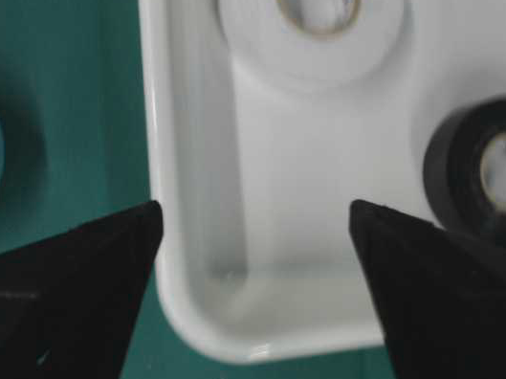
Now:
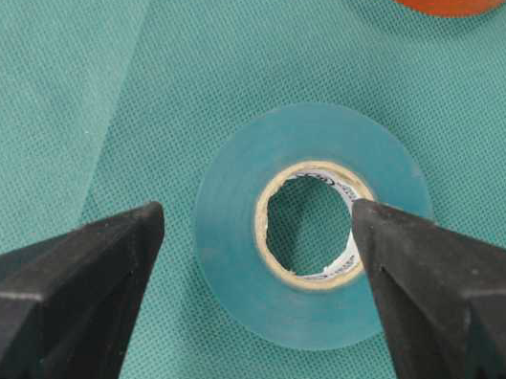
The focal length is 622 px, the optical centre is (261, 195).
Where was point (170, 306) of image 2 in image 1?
out of view
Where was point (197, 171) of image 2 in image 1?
out of view
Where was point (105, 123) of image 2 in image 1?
out of view
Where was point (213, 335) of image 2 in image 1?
out of view
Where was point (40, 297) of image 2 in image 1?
on the gripper
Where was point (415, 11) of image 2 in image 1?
out of view
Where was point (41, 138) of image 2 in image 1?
out of view
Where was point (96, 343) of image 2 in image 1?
on the gripper
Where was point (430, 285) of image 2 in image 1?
on the gripper
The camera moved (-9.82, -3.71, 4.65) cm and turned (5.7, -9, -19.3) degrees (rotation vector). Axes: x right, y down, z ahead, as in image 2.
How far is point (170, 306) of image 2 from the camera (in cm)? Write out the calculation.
In image 1: out of view, so can't triangulate
Estimated depth ≈ 19.0 cm
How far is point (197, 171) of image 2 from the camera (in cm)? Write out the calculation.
In image 1: out of view, so can't triangulate
Estimated depth ≈ 19.5 cm
